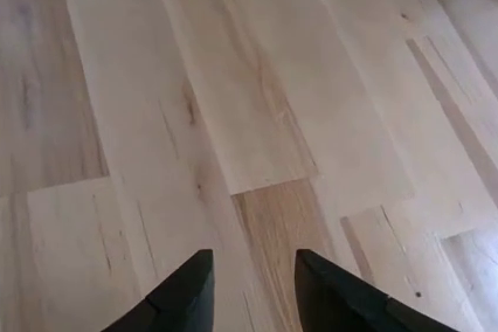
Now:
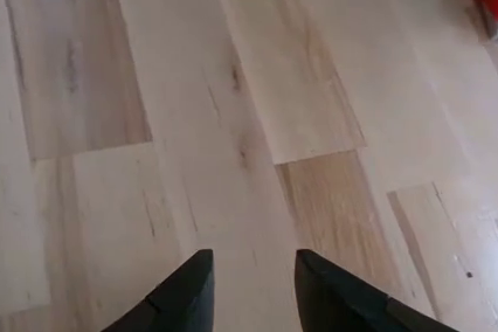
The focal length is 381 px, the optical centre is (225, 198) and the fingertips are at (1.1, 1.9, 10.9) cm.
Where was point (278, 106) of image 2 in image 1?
[233, 138]
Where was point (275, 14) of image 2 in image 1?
[229, 49]
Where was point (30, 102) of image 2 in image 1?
out of view
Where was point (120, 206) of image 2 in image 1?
[76, 241]
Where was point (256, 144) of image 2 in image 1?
[212, 176]
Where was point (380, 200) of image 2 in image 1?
[333, 226]
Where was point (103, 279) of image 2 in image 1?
[59, 316]
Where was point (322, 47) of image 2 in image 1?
[274, 79]
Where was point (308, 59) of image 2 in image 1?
[261, 91]
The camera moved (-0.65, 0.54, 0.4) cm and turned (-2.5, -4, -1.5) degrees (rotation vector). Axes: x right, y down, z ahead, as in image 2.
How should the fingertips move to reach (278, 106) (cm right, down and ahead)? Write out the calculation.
In image 1: (233, 138)
Lens distortion: small
Without the rotation = (233, 138) rotated by (2.5, 4, 1.5) degrees = (262, 121)
Disparity in x = 262 - 278 = -16 px
Pixels from centre = 262 - 225 = 37 px
Depth = (focal length × move right - pixels from centre × move ahead) / disparity = (381 × (-0.65) - 37 × 0.4) / (-16) = (-247.65 - 14.8) / (-16) = -262.45 / (-16) = 16.4 cm
Right of the camera = (x - centre x) × depth / focal length = (278 - 225) × 16.4 / 381 = 2.3 cm
Down from the camera = (y - centre y) × depth / focal length = (106 - 198) × 16.4 / 381 = -4.0 cm
From the fingertips = (right, down, depth) - fingertips = (2.3, -4.0, 16.4) - (1.1, 1.9, 10.9) = (1.2, -5.9, 5.5) cm
If I closed now, would that point be between the fingertips? no
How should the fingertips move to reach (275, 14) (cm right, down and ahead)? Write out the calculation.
In image 1: (229, 49)
Lens distortion: small
Without the rotation = (229, 49) rotated by (2.5, 4, 1.5) degrees = (260, 29)
Disparity in x = 260 - 275 = -15 px
Pixels from centre = 260 - 225 = 35 px
Depth = (focal length × move right - pixels from centre × move ahead) / disparity = (381 × (-0.65) - 35 × 0.4) / (-15) = (-247.65 - 14) / (-15) = -261.65 / (-15) = 17.4 cm
Right of the camera = (x - centre x) × depth / focal length = (275 - 225) × 17.4 / 381 = 2.3 cm
Down from the camera = (y - centre y) × depth / focal length = (14 - 198) × 17.4 / 381 = -8.4 cm
From the fingertips = (right, down, depth) - fingertips = (2.3, -8.4, 17.4) - (1.1, 1.9, 10.9) = (1.2, -10.3, 6.5) cm
If I closed now, would that point be between the fingertips? no
